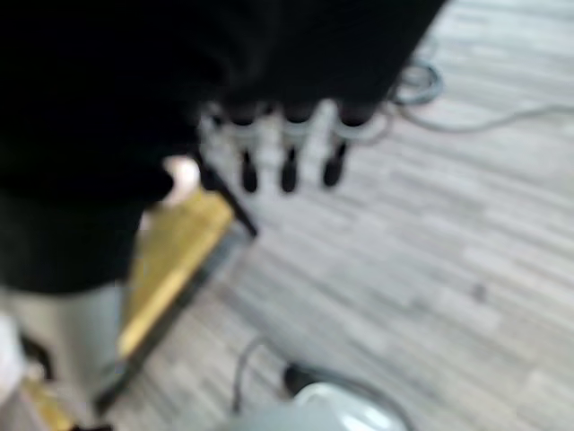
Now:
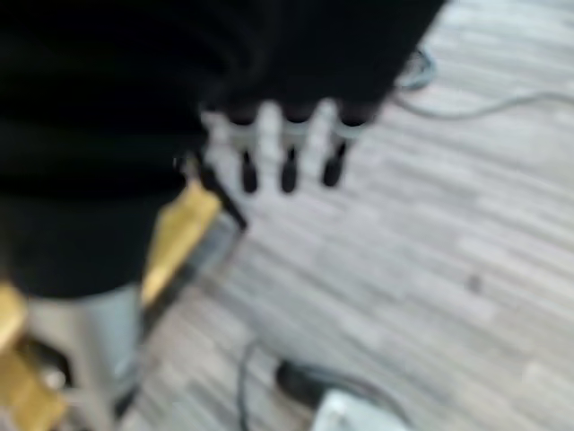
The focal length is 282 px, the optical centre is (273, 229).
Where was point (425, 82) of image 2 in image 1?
[433, 95]
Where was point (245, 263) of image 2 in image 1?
[256, 269]
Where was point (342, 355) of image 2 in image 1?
[347, 359]
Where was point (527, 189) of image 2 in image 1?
[534, 200]
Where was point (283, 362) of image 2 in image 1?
[291, 364]
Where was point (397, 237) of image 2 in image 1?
[403, 246]
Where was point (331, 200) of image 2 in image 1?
[339, 210]
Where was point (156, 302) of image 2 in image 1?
[172, 304]
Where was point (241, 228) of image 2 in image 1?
[252, 236]
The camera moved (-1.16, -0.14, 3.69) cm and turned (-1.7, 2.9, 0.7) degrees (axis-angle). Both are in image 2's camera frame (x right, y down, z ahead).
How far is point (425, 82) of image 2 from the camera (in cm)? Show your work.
In image 1: (433, 95)
Lens distortion: small
Corrected for the turn = (433, 95) rotated by (1.7, -2.9, -0.7) degrees = (415, 87)
Parallax in x = 415 − 425 = -10 px
Pixels from centre = 415 − 273 = 142 px
Depth = (focal length × move right − pixels from centre × move ahead) ÷ parallax = (282 × (-1.16) − 142 × 3.69) ÷ (-10) = (-327.12 − 523.98) ÷ (-10) = -851.1 ÷ (-10) = 85.1 cm
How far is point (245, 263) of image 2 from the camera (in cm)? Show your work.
In image 1: (256, 269)
Lens distortion: small
Corrected for the turn = (256, 269) rotated by (1.7, -2.9, -0.7) degrees = (242, 261)
Parallax in x = 242 − 245 = -3 px, too small to triangulate
Depth by eye ≈ 74.8 cm
